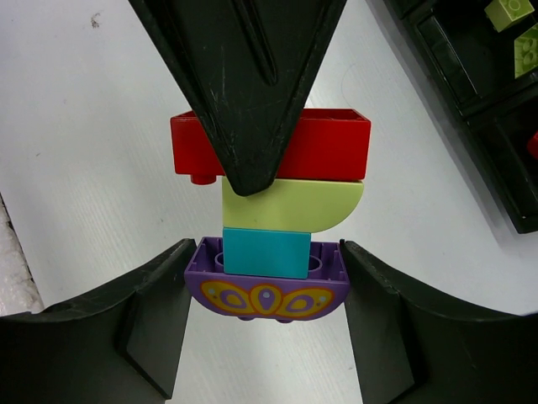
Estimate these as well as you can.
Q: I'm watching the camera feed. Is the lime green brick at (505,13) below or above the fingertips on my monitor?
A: Above
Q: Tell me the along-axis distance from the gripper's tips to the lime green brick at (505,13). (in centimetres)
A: 29.7 cm
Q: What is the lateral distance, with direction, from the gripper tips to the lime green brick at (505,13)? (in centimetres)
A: Right 25.1 cm
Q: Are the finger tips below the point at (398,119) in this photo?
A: Yes
